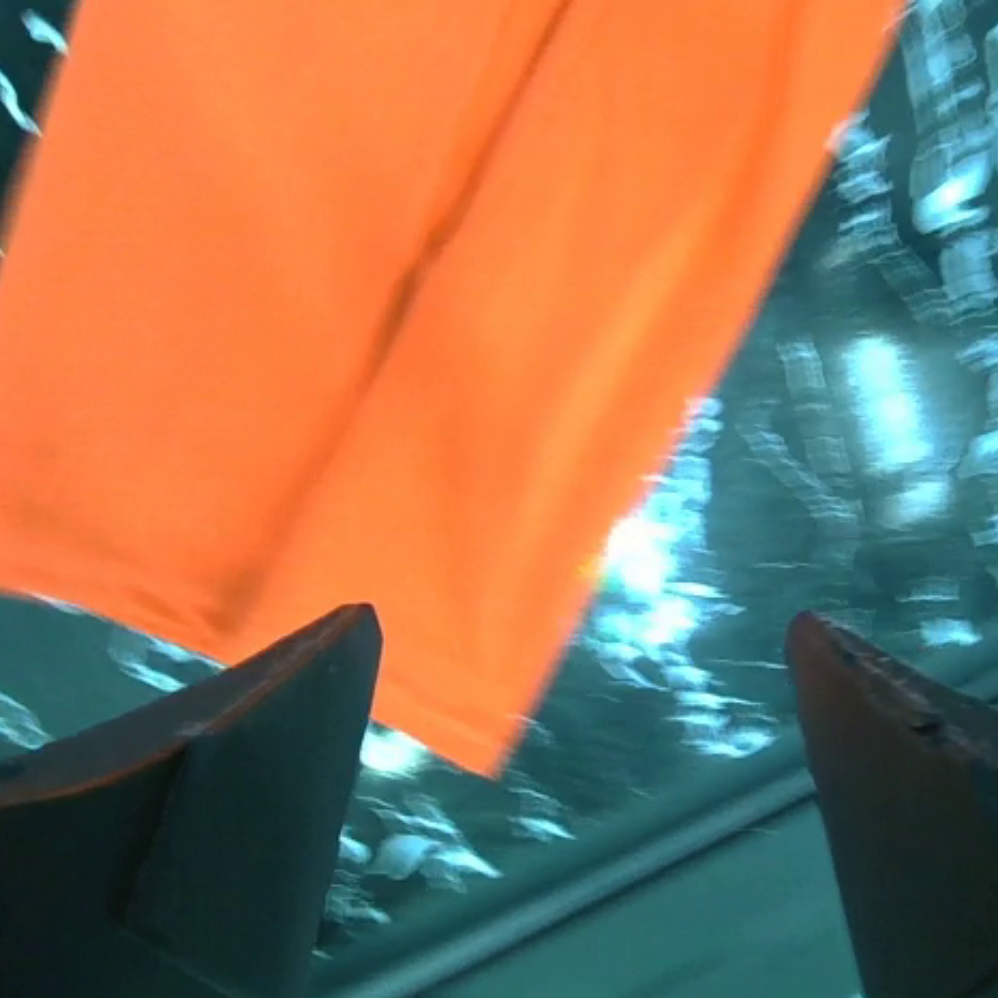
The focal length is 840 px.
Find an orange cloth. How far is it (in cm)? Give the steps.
Location: (369, 290)
Opposite edges: (34, 150), (703, 391)
Span in pixels = √((703 − 34)² + (391 − 150)²) = 711 px
Actual span ≈ 21.8 cm
Depth = focal length × actual span ÷ span in pixels = 840 × 21.8 ÷ 711 = 25.8 cm
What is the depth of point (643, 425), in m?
0.30
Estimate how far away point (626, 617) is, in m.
0.33
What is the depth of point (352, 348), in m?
0.27
